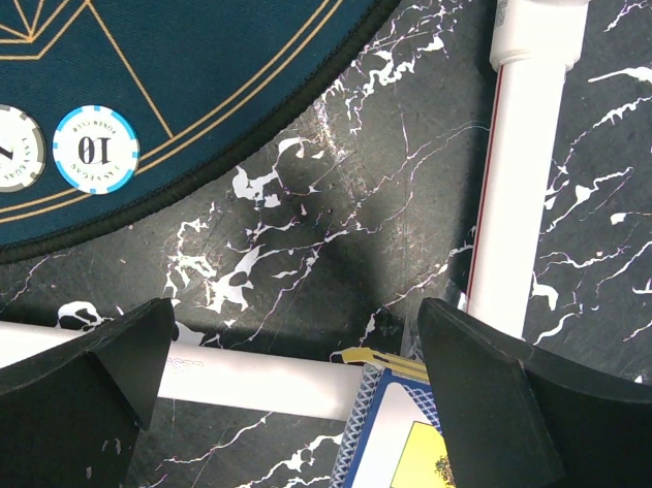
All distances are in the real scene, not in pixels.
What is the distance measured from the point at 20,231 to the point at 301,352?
149mm

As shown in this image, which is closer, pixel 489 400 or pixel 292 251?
pixel 489 400

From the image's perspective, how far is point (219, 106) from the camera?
0.201 m

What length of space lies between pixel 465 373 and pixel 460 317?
0.66 inches

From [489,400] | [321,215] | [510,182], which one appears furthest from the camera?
[321,215]

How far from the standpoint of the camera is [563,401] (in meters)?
0.071

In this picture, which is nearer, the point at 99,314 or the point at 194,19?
the point at 194,19

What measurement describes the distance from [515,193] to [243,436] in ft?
0.581

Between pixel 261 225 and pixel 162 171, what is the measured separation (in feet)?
0.172

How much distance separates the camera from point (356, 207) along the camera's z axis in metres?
0.214

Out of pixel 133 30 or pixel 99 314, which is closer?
pixel 133 30

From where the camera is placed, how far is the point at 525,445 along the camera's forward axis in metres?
0.082

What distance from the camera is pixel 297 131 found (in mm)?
208

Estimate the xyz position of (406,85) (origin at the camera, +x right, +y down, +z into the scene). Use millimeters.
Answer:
(36, -72, 207)

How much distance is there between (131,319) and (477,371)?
3.45 inches

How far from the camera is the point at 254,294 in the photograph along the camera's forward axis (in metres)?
0.219

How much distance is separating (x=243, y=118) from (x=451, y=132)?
0.314 ft

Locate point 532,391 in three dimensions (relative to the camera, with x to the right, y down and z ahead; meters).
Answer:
(0.036, 0.026, 0.081)

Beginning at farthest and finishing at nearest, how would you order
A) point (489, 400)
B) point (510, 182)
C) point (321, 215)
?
point (321, 215) > point (510, 182) > point (489, 400)

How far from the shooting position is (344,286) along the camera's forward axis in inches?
8.65

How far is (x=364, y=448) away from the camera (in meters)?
0.175

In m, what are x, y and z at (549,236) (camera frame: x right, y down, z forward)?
(0.106, -0.003, 0.219)

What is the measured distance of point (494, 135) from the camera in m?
0.193
